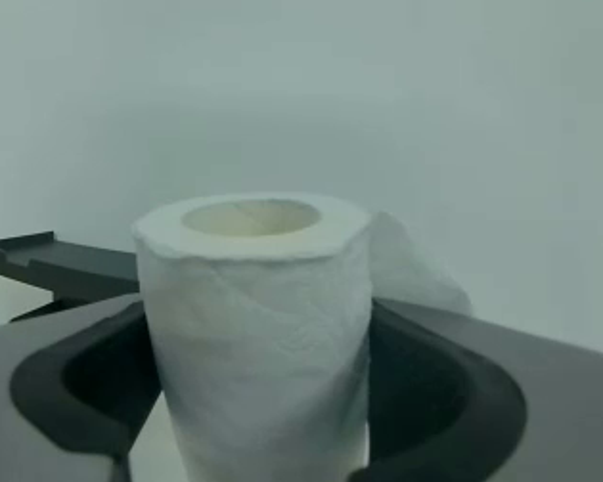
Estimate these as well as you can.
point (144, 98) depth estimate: 22.9 centimeters.
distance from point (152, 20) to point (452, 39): 33.0 centimeters.
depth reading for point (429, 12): 23.7 centimeters.
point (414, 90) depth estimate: 25.3 centimeters.
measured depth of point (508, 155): 27.4 centimeters.
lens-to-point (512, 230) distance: 28.6 centimeters.
